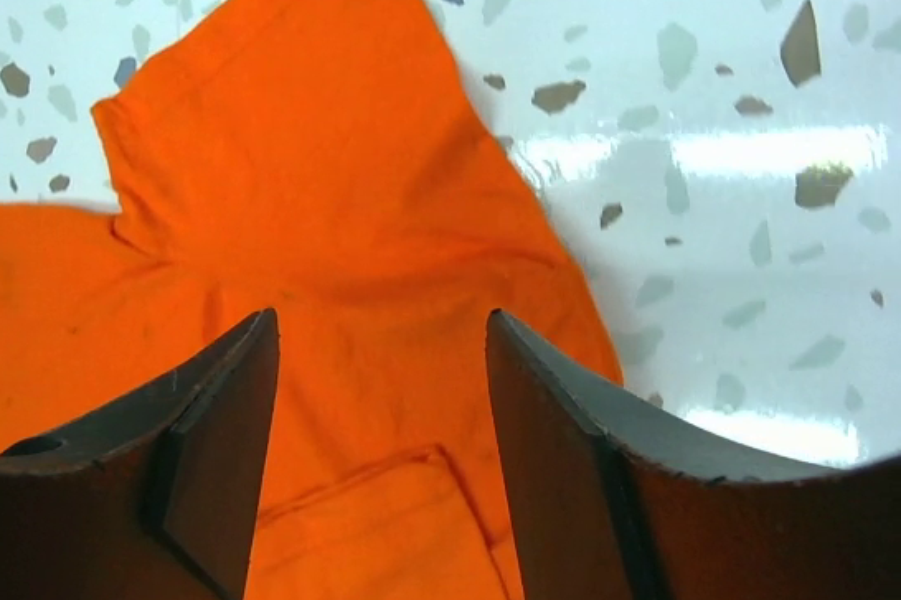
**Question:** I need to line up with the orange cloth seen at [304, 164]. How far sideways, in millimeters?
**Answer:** Around 33 millimetres to the left.

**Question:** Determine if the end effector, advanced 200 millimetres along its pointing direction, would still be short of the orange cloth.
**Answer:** no

